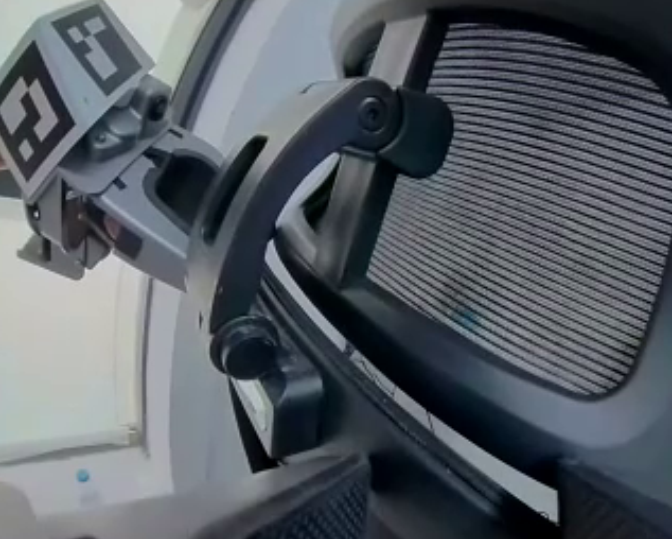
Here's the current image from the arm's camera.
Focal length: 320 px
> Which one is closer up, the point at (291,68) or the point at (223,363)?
point at (223,363)
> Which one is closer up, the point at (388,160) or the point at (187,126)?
point at (388,160)
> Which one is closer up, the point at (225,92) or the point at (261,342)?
point at (261,342)
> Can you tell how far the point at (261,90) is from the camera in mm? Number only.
546
